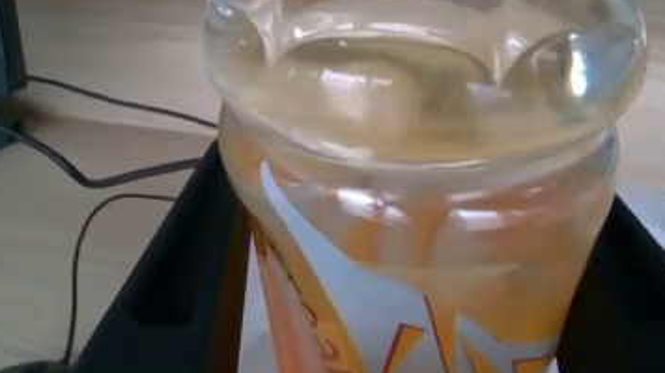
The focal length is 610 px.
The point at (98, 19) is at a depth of 45.4 cm.
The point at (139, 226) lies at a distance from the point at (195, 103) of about 11.9 cm.
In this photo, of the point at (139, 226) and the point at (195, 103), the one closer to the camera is the point at (139, 226).
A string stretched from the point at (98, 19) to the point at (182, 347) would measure 43.3 cm.
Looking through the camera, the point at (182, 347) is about 7.7 cm away.
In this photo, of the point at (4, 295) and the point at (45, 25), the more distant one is the point at (45, 25).
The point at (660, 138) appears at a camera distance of 38.1 cm.
